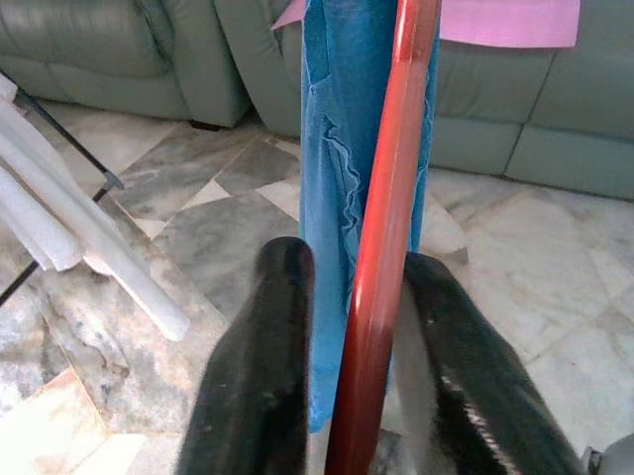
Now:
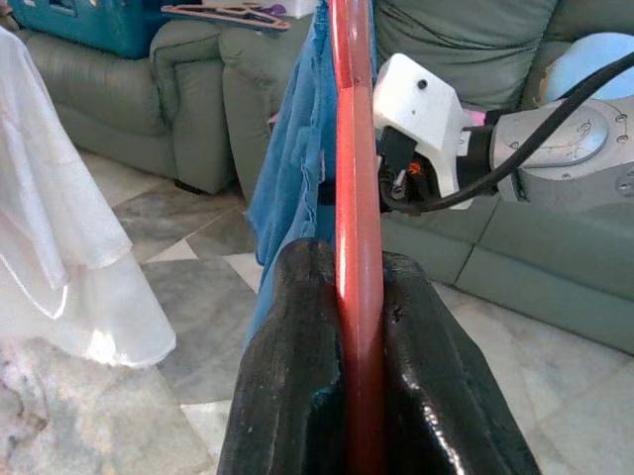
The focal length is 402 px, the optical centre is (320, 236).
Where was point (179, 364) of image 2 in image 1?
[234, 301]
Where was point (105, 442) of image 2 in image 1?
[184, 380]
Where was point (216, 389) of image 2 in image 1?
hidden
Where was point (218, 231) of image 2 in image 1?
[245, 164]
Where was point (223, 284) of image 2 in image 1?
[261, 217]
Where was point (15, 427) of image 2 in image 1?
[103, 377]
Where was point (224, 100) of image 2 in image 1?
[219, 17]
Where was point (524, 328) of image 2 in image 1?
[586, 207]
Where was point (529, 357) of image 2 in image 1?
[595, 237]
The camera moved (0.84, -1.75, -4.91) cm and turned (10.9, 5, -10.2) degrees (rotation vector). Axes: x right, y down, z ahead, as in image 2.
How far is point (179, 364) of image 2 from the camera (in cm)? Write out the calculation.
In image 1: (234, 301)
Lens distortion: small
Corrected for the turn = (234, 301) rotated by (-10.9, -5, 10.2) degrees = (173, 364)
Shift in x = 173 - 179 = -6 px, too small to triangulate
Estimated depth ≈ 92.6 cm
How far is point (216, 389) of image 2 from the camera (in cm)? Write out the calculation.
In image 1: hidden, so can't triangulate
Estimated depth ≈ 89.0 cm
